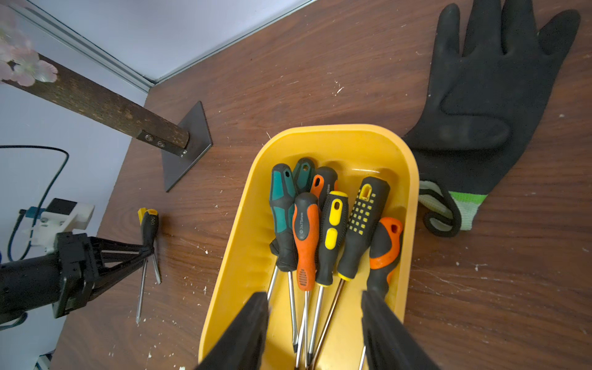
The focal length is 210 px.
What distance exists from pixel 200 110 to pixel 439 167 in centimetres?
47.4

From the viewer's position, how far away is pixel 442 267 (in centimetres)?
17.6

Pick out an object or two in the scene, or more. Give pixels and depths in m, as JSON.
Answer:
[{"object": "glove", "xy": [480, 112], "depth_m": 0.184}, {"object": "box", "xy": [413, 178], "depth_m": 0.149}]

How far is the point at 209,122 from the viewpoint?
1.437 feet

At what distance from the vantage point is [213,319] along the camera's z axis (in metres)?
0.200

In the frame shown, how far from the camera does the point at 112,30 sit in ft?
1.715

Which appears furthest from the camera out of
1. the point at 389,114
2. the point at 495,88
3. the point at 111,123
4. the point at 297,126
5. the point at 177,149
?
the point at 177,149

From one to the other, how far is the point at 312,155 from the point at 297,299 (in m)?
0.151

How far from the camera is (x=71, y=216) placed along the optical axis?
0.312 metres

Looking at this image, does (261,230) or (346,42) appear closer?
(261,230)

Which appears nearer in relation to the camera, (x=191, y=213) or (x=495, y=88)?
(x=495, y=88)

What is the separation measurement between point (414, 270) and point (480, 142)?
0.373ft

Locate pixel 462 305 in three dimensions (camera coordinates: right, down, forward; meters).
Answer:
(0.124, 0.088, 0.164)

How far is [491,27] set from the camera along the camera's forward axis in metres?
0.193

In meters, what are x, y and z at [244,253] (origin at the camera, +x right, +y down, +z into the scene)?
(-0.066, 0.068, 0.225)

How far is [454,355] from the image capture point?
158 mm

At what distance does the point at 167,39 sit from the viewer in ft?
1.708

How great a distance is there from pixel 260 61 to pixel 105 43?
0.504m
